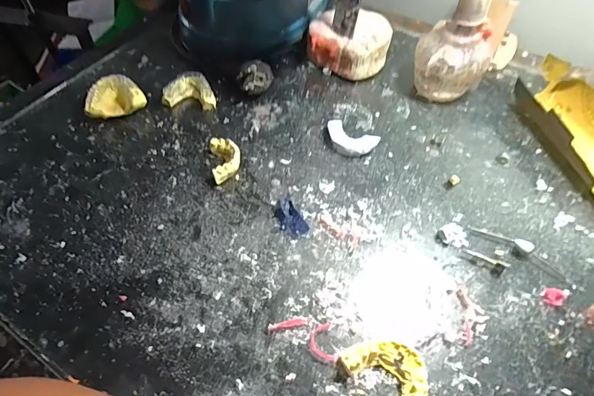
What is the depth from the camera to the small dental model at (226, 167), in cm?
38.7
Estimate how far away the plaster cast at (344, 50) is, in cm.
47.4
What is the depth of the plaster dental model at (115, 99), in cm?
44.5
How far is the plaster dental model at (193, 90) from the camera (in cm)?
45.0
